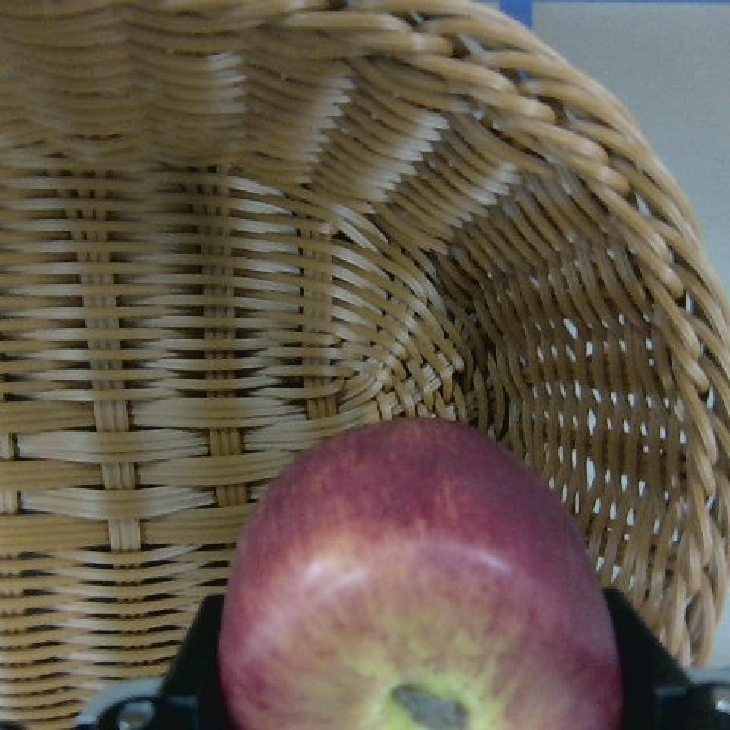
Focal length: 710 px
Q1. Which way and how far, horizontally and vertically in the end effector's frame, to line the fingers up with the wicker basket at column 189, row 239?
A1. left: 2.3 inches, then up: 3.5 inches

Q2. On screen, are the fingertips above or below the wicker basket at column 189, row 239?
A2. below

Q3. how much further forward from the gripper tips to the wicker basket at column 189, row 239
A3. 1.7 inches

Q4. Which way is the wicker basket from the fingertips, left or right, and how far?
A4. left: 2.3 inches

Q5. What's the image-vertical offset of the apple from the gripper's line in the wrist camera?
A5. up: 0.7 inches

